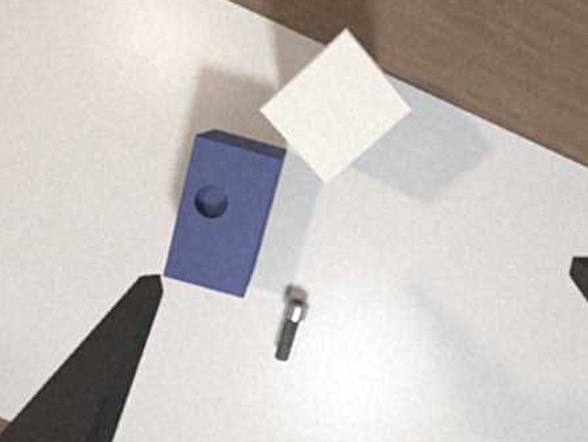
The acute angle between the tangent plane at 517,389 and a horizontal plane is 0 degrees.
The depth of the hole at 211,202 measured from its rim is 0.7 cm.
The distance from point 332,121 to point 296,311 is 12.8 cm.
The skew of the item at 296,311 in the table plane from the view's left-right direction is 74 degrees.
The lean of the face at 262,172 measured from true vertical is 90 degrees.
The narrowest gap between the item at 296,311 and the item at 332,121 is 7.5 cm.
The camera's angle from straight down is 13 degrees.
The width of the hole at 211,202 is 1.4 cm.
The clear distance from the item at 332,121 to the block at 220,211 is 1.2 cm.
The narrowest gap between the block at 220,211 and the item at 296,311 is 2.2 cm.
